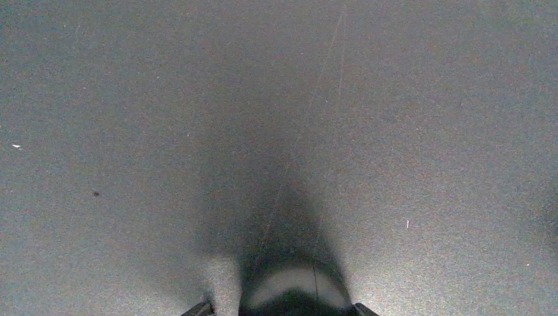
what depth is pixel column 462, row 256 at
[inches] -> 4.3 in
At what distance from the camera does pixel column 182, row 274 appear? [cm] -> 10.4 cm
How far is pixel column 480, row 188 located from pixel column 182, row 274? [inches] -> 4.6 in
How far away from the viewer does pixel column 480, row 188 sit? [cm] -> 10.8 cm
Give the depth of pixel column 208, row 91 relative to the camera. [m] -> 0.100 m
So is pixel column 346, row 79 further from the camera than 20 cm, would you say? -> no
